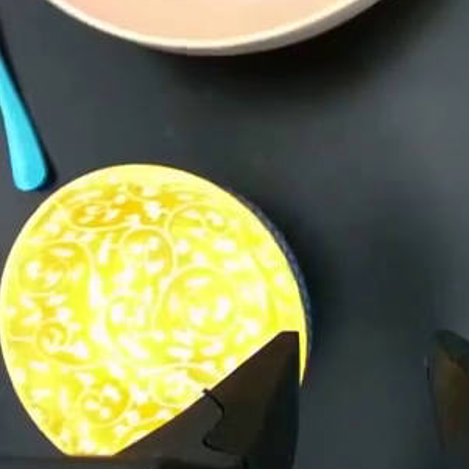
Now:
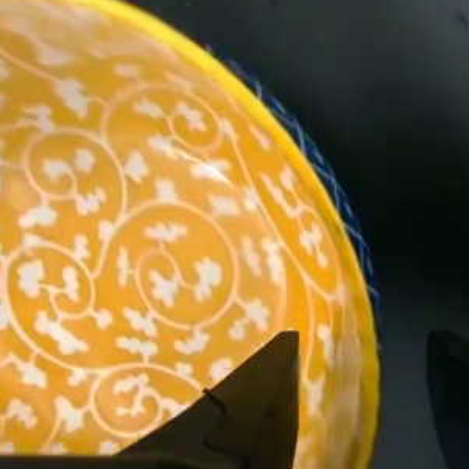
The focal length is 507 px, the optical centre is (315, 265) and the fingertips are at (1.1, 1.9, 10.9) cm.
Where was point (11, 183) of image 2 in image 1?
[114, 257]
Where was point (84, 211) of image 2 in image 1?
[151, 272]
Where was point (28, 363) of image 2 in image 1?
[114, 364]
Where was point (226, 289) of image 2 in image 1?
[233, 312]
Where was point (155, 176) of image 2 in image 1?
[193, 250]
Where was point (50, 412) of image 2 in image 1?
[127, 393]
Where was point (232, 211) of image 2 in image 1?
[236, 268]
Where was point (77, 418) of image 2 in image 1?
[143, 397]
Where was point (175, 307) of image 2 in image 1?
[203, 326]
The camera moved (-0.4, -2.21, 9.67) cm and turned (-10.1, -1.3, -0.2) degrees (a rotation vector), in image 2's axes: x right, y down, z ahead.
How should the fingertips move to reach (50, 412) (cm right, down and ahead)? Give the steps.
Same point in image 1: (127, 393)
Lens distortion: small
Without the rotation = (127, 393) rotated by (10.1, 1.3, 0.2) degrees = (145, 300)
Disparity in y = 300 - 412 = -112 px
Pixels from centre = 300 - 265 = 35 px
Depth = (focal length · move down - pixels from centre · move ahead) / disparity = (507 · (-2.21) - 35 · 9.67) / (-112) = (-1120.47 - 338.45) / (-112) = -1458.92 / (-112) = 13.0 cm
Right of the camera = (x - centre x) · depth / focal length = (50 - 315) · 13.0 / 507 = -6.8 cm
Down from the camera = (y - centre y) · depth / focal length = (412 - 265) · 13.0 / 507 = 3.8 cm
Offset = (right, down, depth) - fingertips = (-6.8, 3.8, 13.0) - (1.1, 1.9, 10.9) = (-7.9, 1.9, 2.1) cm
Would the fingertips close on that exact spot? no
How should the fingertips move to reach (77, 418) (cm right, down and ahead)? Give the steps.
Same point in image 1: (143, 397)
Lens distortion: small
Without the rotation = (143, 397) rotated by (10.1, 1.3, 0.2) degrees = (160, 304)
Disparity in y = 304 - 418 = -114 px
Pixels from centre = 304 - 265 = 39 px
Depth = (focal length · move down - pixels from centre · move ahead) / disparity = (507 · (-2.21) - 39 · 9.67) / (-114) = (-1120.47 - 377.13) / (-114) = -1497.6 / (-114) = 13.1 cm
Right of the camera = (x - centre x) · depth / focal length = (77 - 315) · 13.1 / 507 = -6.1 cm
Down from the camera = (y - centre y) · depth / focal length = (418 - 265) · 13.1 / 507 = 4.0 cm
Offset = (right, down, depth) - fingertips = (-6.1, 4.0, 13.1) - (1.1, 1.9, 10.9) = (-7.2, 2.1, 2.2) cm
Would the fingertips close on that exact spot? no
